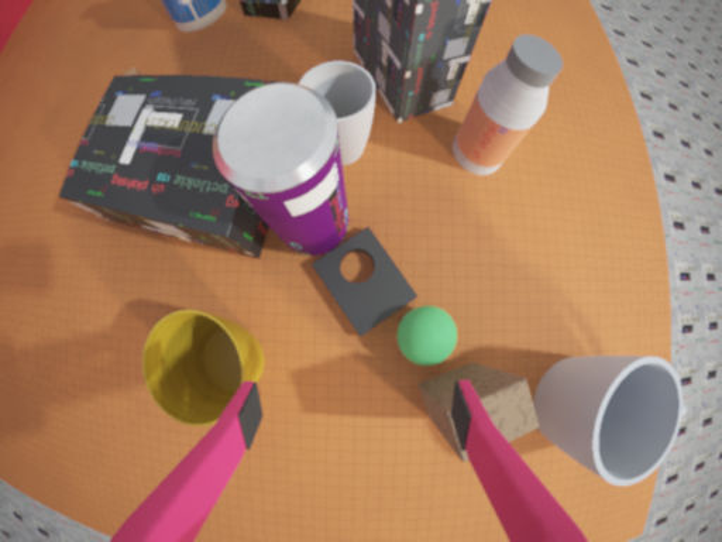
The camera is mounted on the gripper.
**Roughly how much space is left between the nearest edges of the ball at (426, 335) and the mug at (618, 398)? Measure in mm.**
81

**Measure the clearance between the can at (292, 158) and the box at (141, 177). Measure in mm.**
6

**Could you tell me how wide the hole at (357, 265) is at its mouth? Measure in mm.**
24

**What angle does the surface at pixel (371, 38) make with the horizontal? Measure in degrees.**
90

